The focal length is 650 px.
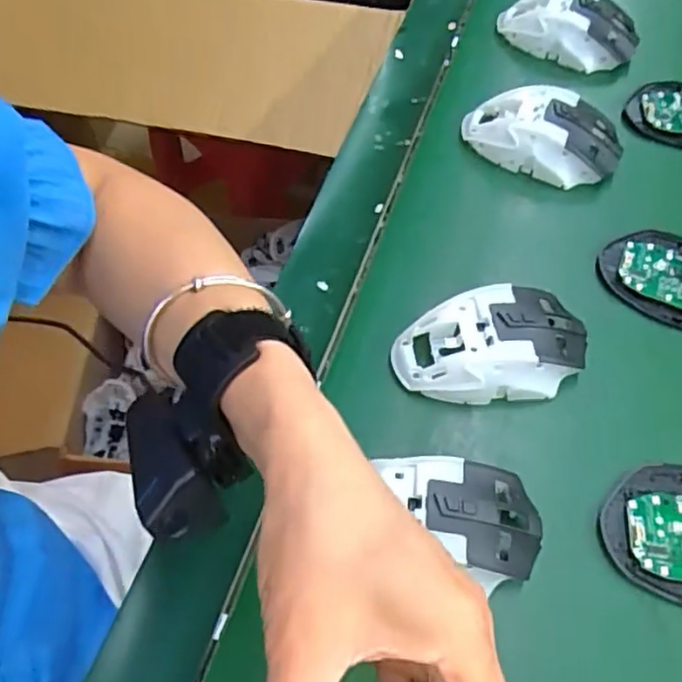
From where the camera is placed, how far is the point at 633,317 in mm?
431

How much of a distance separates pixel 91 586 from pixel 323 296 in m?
0.25

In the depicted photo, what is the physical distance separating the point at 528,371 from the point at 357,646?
22.3 cm

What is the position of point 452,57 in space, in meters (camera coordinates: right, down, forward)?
(0.101, -0.256, 0.591)

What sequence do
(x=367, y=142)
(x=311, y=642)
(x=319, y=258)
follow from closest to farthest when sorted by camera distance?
(x=311, y=642)
(x=319, y=258)
(x=367, y=142)

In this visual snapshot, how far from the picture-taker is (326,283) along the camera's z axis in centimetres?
43.5

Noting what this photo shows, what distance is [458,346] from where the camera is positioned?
38.8 cm

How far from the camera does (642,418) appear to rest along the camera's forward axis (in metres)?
0.39

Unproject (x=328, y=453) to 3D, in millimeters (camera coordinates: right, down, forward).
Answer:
(-4, 38, 224)

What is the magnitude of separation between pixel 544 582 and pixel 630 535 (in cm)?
5.4

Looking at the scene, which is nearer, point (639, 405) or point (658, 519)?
point (658, 519)

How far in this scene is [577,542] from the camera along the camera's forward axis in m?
0.35

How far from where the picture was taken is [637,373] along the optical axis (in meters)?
0.41

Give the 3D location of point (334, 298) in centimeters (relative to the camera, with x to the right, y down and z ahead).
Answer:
(-0.4, -2.8, 43.1)

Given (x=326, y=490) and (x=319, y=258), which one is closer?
(x=326, y=490)

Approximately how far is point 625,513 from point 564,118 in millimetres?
281

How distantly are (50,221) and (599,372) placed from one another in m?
0.32

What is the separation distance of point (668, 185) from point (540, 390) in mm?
213

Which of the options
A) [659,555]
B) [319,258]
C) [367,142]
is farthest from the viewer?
[367,142]

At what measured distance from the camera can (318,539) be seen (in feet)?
0.65

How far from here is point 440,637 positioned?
19.4cm

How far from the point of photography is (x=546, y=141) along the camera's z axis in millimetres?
474
